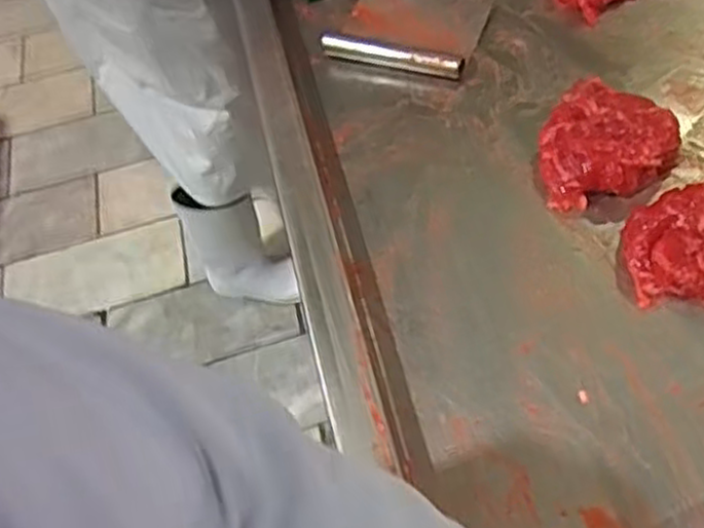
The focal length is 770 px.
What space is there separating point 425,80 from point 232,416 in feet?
1.74

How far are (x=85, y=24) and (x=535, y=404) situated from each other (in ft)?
3.09

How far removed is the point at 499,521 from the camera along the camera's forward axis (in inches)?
21.23

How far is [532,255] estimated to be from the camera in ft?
2.16

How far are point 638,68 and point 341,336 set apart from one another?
1.405ft

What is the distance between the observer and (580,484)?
54.4 cm

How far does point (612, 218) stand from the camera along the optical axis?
67.5cm

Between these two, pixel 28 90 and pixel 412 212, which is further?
pixel 28 90

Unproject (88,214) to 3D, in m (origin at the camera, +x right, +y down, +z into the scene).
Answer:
(-0.615, -0.122, 1.947)

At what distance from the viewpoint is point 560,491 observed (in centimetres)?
54.2

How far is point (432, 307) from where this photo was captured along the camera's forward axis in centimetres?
64.7

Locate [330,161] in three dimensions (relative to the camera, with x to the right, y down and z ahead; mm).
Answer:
(-19, -99, 753)

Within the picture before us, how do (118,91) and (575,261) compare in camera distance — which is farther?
(118,91)

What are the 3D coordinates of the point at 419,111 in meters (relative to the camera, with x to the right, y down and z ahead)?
(0.068, -0.152, 0.764)

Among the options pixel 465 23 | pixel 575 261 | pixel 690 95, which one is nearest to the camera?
pixel 575 261

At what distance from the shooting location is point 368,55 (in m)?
0.81

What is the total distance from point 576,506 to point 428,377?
150 millimetres

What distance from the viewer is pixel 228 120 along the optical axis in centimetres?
131.5

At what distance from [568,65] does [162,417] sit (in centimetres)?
60.4

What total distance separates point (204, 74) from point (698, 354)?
0.90 meters

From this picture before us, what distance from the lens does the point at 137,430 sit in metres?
0.30

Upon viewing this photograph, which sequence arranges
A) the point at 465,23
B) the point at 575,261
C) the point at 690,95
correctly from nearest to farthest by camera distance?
the point at 575,261 → the point at 690,95 → the point at 465,23
